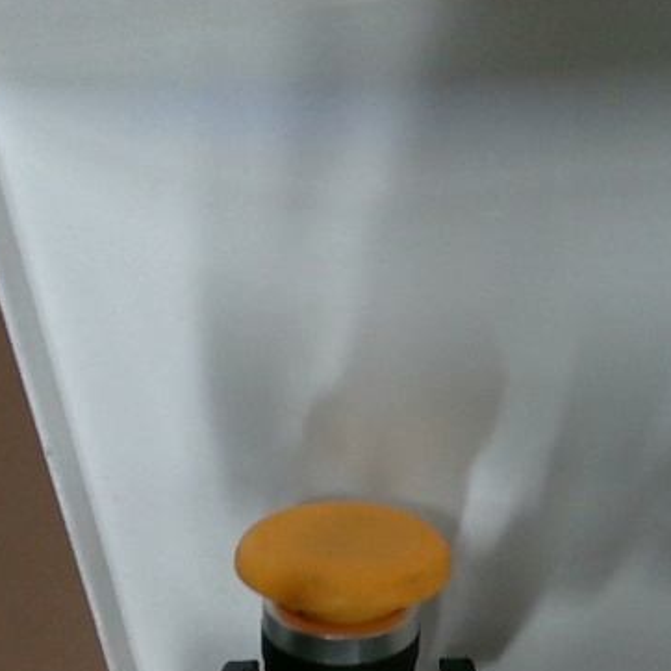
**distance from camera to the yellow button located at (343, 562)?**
12.8 centimetres

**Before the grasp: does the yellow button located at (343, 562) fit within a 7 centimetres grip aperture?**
yep

